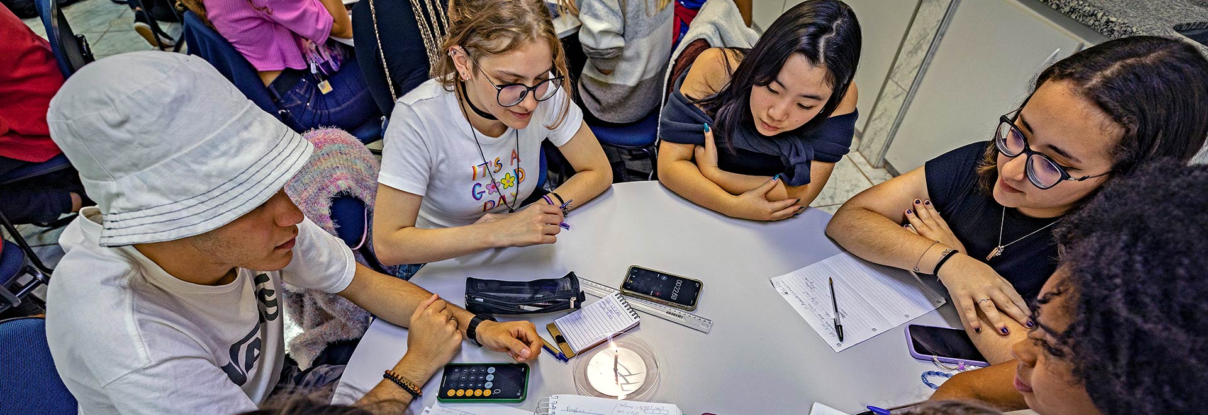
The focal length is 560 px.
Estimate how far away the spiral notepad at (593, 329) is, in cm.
115.4
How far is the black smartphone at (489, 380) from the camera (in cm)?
103.9
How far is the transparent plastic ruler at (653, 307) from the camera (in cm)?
119.6
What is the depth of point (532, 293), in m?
1.186
